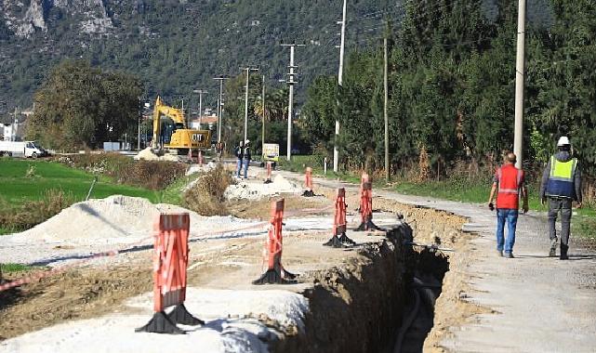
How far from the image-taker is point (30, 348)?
8070mm

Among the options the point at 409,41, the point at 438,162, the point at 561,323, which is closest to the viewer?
the point at 561,323

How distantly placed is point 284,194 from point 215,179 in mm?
2469

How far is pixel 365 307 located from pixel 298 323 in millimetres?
4148

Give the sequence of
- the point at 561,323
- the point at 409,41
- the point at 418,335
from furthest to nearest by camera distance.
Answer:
the point at 409,41
the point at 418,335
the point at 561,323

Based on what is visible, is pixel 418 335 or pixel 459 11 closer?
pixel 418 335

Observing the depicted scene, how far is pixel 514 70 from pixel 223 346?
33163 mm

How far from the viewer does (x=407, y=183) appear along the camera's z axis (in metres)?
46.7

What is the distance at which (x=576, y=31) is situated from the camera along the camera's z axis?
33.1 m

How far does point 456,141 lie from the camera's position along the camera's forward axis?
44938 millimetres

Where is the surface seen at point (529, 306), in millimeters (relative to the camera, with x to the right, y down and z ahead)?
(2705, 1515, 12414)

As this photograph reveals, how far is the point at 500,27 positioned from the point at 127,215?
27.7 metres

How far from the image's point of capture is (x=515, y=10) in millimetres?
47562

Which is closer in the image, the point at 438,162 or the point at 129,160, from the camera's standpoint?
the point at 438,162

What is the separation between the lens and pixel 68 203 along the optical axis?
91.2 feet

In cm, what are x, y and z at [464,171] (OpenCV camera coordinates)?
(692, -21, 4416)

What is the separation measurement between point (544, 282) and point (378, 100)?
36.3 meters

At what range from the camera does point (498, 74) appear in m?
40.8

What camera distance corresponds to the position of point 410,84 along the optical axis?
4741 cm

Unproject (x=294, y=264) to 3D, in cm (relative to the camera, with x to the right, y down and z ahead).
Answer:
(-5, 122, 1480)

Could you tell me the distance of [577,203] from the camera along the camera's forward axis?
16.6 meters

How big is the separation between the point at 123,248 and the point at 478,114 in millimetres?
23860

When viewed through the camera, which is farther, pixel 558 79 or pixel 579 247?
pixel 558 79
